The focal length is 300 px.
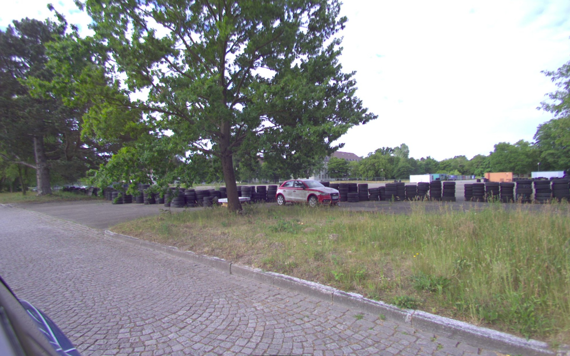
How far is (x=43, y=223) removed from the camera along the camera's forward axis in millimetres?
12466

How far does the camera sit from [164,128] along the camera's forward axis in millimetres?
12727

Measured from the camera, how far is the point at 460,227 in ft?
18.0

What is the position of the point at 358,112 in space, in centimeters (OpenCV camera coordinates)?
(243, -196, 927)

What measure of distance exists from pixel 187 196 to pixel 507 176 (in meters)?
88.6

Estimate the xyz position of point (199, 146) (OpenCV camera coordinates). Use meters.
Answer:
(-2.94, -1.09, 10.77)

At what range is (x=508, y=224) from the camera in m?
5.51

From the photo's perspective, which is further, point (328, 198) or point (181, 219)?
point (328, 198)

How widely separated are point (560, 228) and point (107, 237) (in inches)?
392

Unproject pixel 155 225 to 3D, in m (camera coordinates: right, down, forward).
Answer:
(-3.65, 1.37, 8.65)

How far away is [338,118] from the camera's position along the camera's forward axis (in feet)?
33.0

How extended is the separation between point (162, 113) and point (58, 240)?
561 cm

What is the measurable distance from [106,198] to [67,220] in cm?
1675

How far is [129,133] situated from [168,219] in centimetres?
469

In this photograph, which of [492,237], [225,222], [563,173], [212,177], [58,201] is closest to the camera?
[492,237]

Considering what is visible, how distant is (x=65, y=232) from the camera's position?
32.5 ft

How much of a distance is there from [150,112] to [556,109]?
472 inches

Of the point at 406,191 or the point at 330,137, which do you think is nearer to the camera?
the point at 330,137

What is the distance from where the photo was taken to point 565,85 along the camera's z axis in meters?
7.65

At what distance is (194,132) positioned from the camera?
336 inches

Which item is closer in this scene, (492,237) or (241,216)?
(492,237)

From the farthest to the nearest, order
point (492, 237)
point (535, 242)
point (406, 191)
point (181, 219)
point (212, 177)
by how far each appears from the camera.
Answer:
1. point (406, 191)
2. point (212, 177)
3. point (181, 219)
4. point (492, 237)
5. point (535, 242)

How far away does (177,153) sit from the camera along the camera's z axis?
25.3 feet
